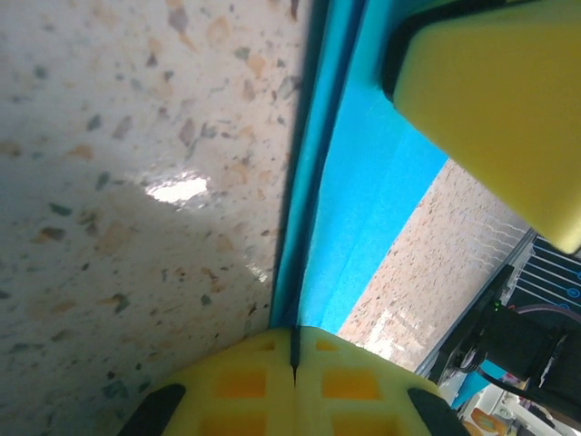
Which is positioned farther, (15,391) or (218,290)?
(218,290)

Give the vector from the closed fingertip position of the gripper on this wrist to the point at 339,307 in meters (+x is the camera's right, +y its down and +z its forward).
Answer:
(0.014, -0.005, 0.020)

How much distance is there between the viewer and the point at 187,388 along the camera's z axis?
6.1 centimetres

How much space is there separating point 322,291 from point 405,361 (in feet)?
0.55

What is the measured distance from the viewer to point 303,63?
61mm

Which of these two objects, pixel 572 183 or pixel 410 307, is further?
pixel 410 307

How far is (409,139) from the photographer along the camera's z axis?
3.90 inches

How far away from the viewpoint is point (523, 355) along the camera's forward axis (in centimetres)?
35.4

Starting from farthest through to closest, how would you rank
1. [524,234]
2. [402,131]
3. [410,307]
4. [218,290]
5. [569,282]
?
[569,282]
[524,234]
[410,307]
[402,131]
[218,290]

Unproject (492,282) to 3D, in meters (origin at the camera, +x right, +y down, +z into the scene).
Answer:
(0.239, 0.076, 0.414)

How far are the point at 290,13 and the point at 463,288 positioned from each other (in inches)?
11.21

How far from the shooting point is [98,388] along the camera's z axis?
2.26 inches

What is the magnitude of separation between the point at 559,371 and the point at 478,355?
71mm

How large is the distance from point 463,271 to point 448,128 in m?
0.22

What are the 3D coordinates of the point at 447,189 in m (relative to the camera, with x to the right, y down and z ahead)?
(0.066, -0.012, 0.148)

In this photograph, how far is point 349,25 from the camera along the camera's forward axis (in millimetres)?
62

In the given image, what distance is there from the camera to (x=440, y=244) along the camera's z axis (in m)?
0.18

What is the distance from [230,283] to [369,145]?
0.148 ft

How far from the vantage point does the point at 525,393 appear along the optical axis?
35.0cm

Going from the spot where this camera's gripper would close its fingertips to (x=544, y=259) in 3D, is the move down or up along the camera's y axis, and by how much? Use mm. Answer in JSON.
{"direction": "down", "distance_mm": 38}

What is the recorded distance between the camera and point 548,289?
0.61 meters

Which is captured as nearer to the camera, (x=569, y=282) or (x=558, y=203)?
(x=558, y=203)

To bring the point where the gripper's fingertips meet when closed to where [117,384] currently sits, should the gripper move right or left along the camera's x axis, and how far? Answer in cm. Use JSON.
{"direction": "left", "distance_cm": 3.1}

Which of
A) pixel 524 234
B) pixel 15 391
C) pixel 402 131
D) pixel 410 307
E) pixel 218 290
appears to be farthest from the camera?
pixel 524 234

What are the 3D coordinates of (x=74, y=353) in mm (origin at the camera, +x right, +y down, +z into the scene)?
(-32, 20, 52)

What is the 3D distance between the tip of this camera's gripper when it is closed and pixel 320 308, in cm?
1.5

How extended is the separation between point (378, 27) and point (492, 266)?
365 millimetres
